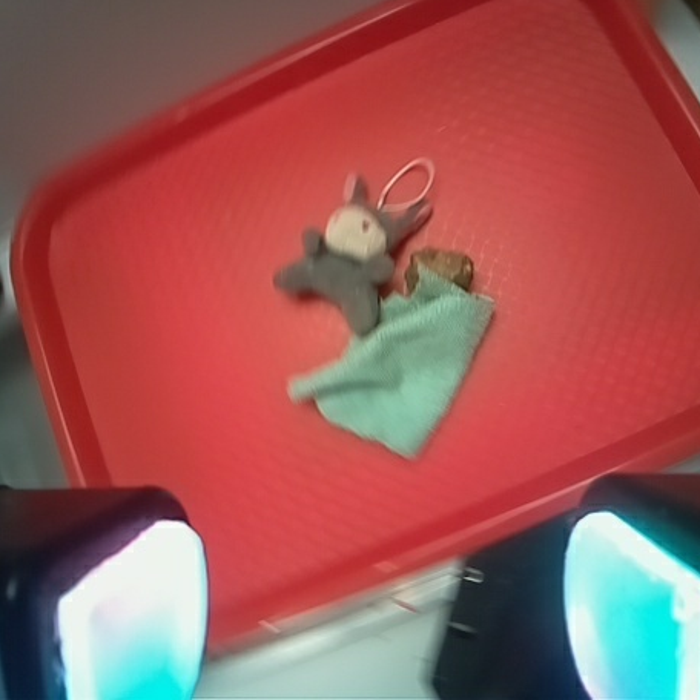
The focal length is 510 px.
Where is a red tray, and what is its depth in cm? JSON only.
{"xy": [648, 332], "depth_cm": 26.5}
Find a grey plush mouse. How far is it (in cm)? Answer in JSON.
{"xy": [346, 266], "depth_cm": 26.3}
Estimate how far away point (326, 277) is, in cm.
26.7
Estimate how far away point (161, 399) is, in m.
0.302
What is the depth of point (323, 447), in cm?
28.5
